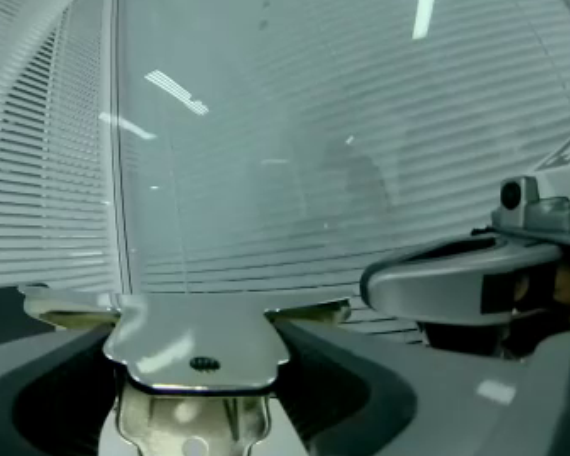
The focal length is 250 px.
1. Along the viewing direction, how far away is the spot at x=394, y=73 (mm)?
358
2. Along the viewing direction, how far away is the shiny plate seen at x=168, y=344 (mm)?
69
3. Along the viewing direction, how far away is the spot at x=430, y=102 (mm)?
348
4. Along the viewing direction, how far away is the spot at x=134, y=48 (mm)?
493
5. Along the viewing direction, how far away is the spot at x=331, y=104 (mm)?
388
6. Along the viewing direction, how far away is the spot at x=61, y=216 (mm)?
353
